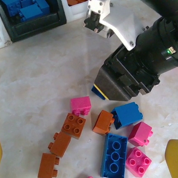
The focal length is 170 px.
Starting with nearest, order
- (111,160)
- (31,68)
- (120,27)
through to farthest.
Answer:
(120,27) → (111,160) → (31,68)

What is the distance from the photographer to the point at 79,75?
328 millimetres

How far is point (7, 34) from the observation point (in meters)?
0.30

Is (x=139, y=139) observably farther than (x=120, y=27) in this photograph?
Yes

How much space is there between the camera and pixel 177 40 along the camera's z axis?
168mm

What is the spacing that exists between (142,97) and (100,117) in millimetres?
111

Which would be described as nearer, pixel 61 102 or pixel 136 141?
pixel 136 141

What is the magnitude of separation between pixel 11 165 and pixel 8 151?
0.070 feet

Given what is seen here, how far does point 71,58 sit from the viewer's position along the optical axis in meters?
0.34

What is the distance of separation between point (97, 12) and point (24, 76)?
7.36 inches

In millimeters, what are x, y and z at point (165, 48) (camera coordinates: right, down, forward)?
(80, -42, 174)

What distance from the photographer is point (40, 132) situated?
10.66 inches

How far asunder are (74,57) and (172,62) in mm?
206

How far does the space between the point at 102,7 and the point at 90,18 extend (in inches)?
0.95

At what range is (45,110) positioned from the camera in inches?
11.34

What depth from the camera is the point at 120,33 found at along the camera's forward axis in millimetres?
195

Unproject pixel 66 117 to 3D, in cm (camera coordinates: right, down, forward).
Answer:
(-3.6, 4.7, 26.9)

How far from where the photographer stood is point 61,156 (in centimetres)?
23.1

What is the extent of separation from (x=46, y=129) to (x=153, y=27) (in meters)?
0.22

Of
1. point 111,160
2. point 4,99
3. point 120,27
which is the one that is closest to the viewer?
point 120,27

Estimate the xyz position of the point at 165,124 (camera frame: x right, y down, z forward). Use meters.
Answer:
(0.140, 0.064, 0.308)

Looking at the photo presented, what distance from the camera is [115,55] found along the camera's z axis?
0.707 ft

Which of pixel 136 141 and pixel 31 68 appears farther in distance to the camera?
pixel 31 68
